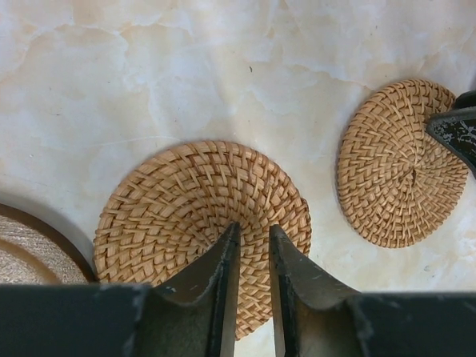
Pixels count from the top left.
Question: distance from fingertips to the wooden coaster at <33, 254>?
Answer: about 9.3 centimeters

Question: How far ahead of your fingertips is the woven coaster at <401, 182>, counting only the way the gripper faces?
Answer: about 4.2 centimeters

Question: Lateral offset, tool tip to the woven coaster at <401, 182>?
Answer: 8.6 centimeters to the right

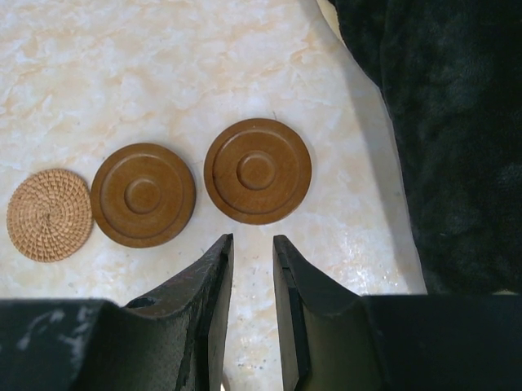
Question: distance from fingertips to the woven coaster at <50, 215>?
Answer: about 28.9 centimeters

Question: How far ahead of your fingertips is the dark wooden coaster at <258, 164>, counting only the way the gripper faces?
Answer: about 15.6 centimeters

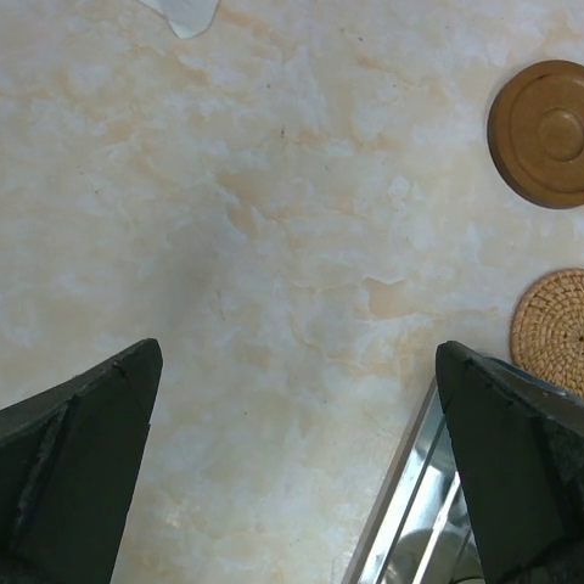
Question: distance from fingertips to the woven coaster at <577, 331>?
Answer: about 28.0 centimeters

Question: How far ahead of your fingertips is the wooden coaster at <559, 128>, counting only the way the gripper faces?
Answer: about 23.7 centimeters

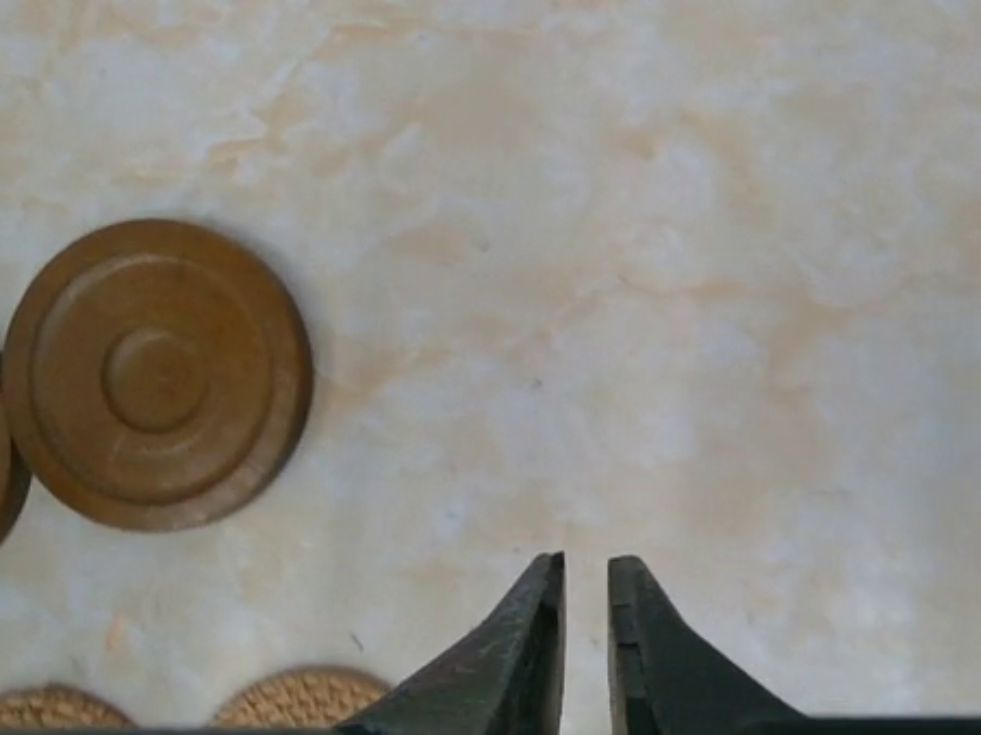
Question: distance from fingertips to the woven coaster at <311, 697>?
Answer: about 18.7 centimeters

Question: How far ahead of your fingertips is the wooden coaster at <157, 345>, counting only the way the gripper faces?
Answer: about 13.8 centimeters

